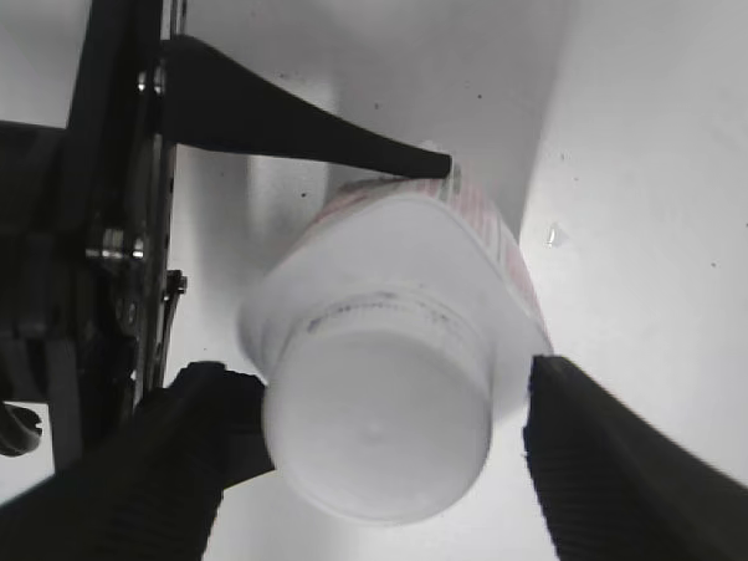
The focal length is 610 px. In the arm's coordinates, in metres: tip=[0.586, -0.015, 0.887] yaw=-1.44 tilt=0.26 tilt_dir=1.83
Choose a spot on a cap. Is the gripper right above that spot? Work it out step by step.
Cap: at (377, 429)
Going straight down, the gripper lands at: (380, 403)
Error right in the image ≈ 0.003 m
Error up in the image ≈ 0.006 m (measured parallel to the ground, though from here the point appears below the landing spot)
Image right, in the arm's axes = (cos(yaw), sin(yaw)) = (cos(-1.44), sin(-1.44)) = (0.130, -0.991)
Image up, in the arm's axes = (-sin(yaw), cos(yaw)) = (0.991, 0.130)
Move = error right · image right + error up · image up = 0.003 · (0.130, -0.991) + 0.006 · (0.991, 0.130) = (0.006, -0.002) m
Goal = tip + move = (0.586, -0.015) + (0.006, -0.002) = (0.592, -0.017) m
Distance to move = √(0.006² + (-0.002)²) = 0.006 m
Lined up (within 0.02 m)? 0.006 < 0.02, so yes
